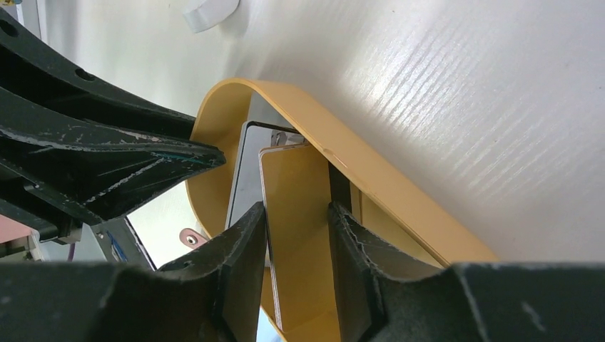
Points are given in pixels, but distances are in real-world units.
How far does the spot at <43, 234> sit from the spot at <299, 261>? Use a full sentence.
A string stretched from the spot at <299, 261> to the spot at <43, 234> would measure 5.5in.
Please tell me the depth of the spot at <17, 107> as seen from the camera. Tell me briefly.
The depth of the spot at <17, 107> is 4.9in.
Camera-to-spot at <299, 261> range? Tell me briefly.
The spot at <299, 261> sits 5.7in from the camera.
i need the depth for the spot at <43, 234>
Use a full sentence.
The camera sees the spot at <43, 234> at a depth of 6.4in.
